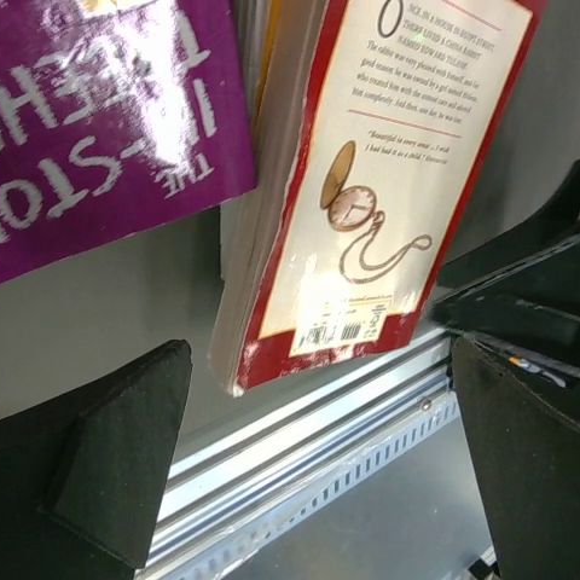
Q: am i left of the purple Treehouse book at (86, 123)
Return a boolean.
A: False
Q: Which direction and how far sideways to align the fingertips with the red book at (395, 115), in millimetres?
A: Roughly 30 mm right for the red book at (395, 115).
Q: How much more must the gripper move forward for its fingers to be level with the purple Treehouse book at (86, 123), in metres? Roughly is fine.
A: It's 0.04 m.
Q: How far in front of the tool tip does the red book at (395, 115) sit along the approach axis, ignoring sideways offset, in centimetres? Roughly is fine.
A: 9 cm from the fingertips.
